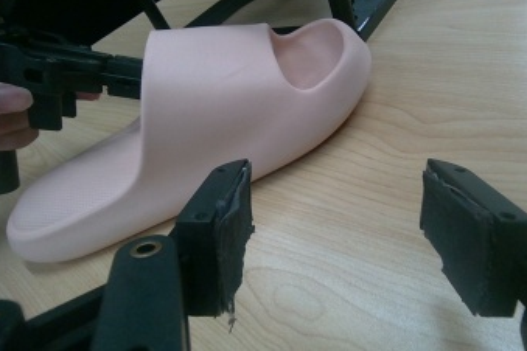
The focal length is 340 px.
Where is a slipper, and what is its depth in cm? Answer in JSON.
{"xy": [198, 118], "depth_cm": 17.8}
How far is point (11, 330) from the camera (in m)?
0.05
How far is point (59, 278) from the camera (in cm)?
20.3
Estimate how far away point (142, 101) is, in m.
0.17
